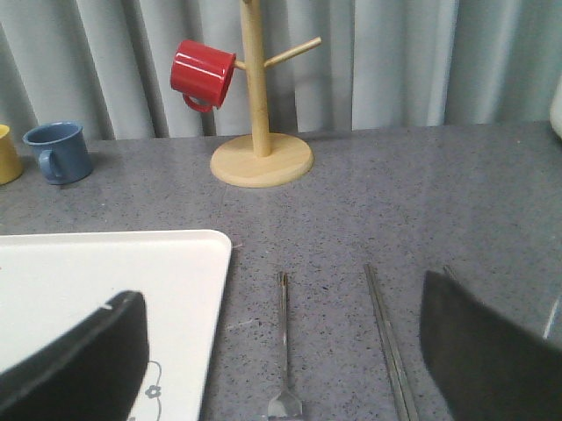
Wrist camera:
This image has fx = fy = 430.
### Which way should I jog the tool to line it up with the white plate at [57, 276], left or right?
left

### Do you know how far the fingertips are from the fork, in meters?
0.230m

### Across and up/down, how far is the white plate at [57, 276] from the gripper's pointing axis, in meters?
0.228m left and 0.156m down

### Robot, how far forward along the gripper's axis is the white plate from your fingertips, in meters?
0.286m

